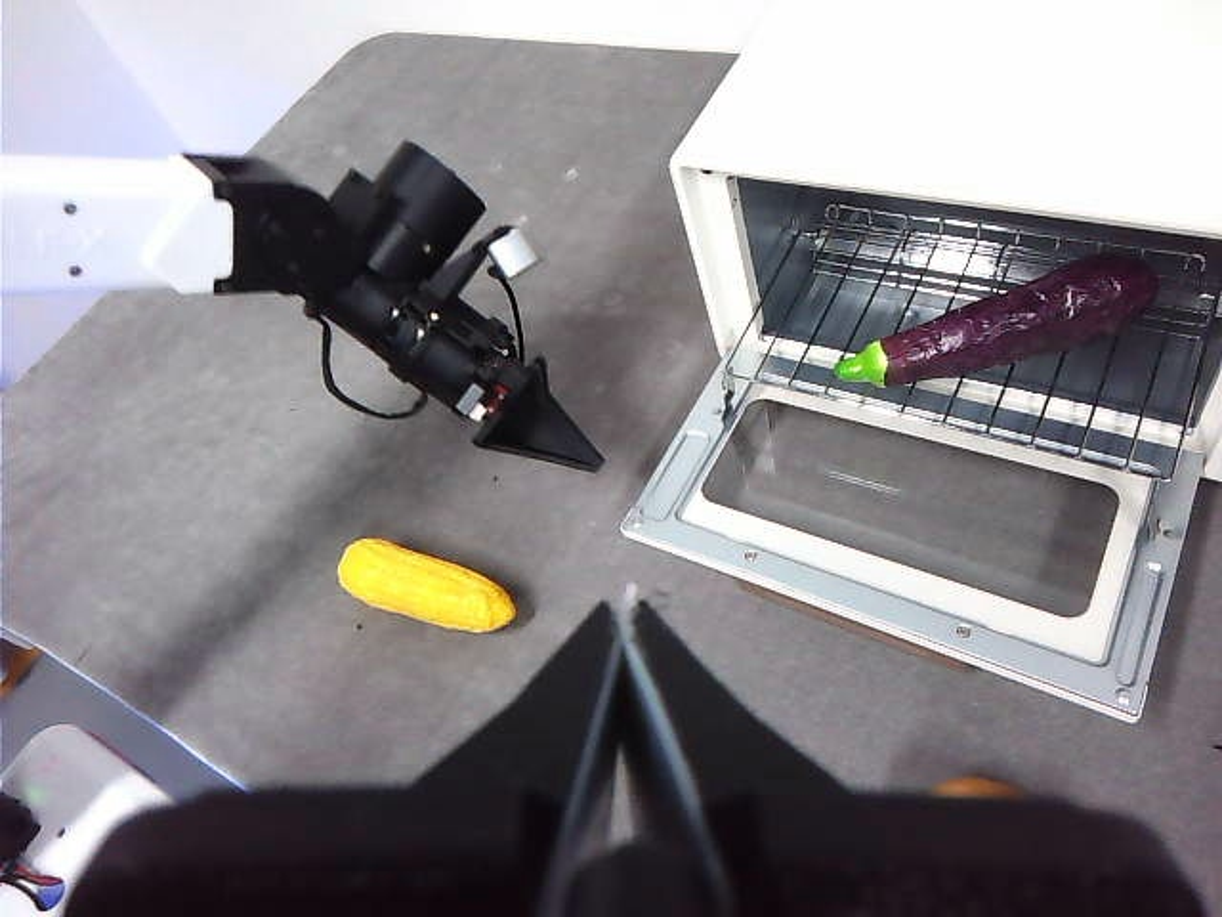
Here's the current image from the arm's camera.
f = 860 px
If the image were rotated by two quarter turns, would the corn at x=401, y=581 sit on the left or right? Return JSON.
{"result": "right"}
In a mirrored copy of the camera image, which side of the corn at x=401, y=581 would the eggplant at x=1089, y=297 appear on: left or right? Return JSON.
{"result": "left"}
Would the centre of the photo get closer to the oven at x=990, y=516 if the oven at x=990, y=516 were nudged slightly rightward? Return JSON.
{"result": "no"}
Trimming the image from the bottom edge upward, which of the oven at x=990, y=516 or the eggplant at x=1089, y=297 stays visible longer? Return JSON.
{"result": "the eggplant"}
Which of the corn at x=401, y=581 or the eggplant at x=1089, y=297 leaves more empty space between itself and the top of the image? Return JSON.
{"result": "the corn"}
